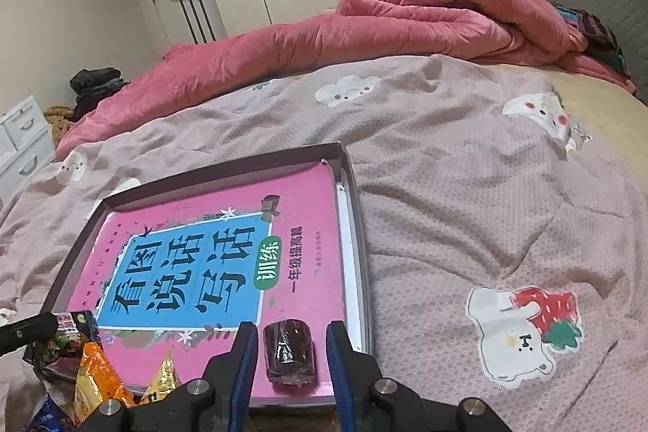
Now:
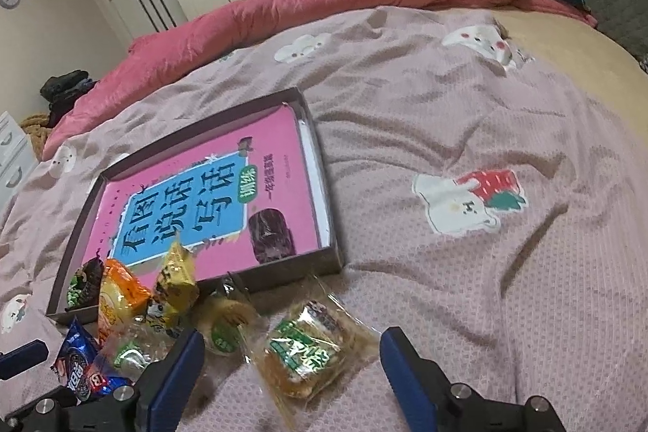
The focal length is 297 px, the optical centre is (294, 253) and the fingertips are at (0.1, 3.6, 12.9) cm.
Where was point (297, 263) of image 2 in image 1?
[321, 408]
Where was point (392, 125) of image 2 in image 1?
[450, 215]
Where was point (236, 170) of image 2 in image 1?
[255, 238]
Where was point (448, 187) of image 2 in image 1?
[504, 309]
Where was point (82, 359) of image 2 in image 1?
out of view
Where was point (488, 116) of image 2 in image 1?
[555, 217]
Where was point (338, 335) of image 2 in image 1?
out of view
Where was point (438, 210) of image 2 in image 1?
[492, 343]
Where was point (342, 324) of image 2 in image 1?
out of view
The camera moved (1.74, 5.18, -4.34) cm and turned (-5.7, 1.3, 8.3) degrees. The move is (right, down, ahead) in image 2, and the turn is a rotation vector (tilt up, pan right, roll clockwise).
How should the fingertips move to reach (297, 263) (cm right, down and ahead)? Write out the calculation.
Match in image 1: (321, 408)
Lens distortion: too large to triangulate
Depth: about 17.8 cm
Right of the camera = (x - centre x) * depth / focal length = (297 - 294) * 17.8 / 297 = 0.2 cm
Down from the camera = (y - centre y) * depth / focal length = (263 - 253) * 17.8 / 297 = 0.6 cm
Offset = (right, down, depth) - fingertips = (0.2, 0.6, 17.8) - (0.1, 3.6, 12.9) = (0.1, -3.0, 4.9) cm
Would closing now pinch that exact spot? no
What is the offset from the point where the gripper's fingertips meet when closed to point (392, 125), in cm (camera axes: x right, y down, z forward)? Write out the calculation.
Match in image 1: (450, 215)
Lens distortion: too large to triangulate
Depth: about 24.1 cm
Right of the camera: about 8.9 cm
Down from the camera: about -11.6 cm
Offset = (right, down, depth) - fingertips = (8.9, -11.6, 24.1) - (0.1, 3.6, 12.9) = (8.8, -15.2, 11.2) cm
Would closing now pinch that exact spot? no
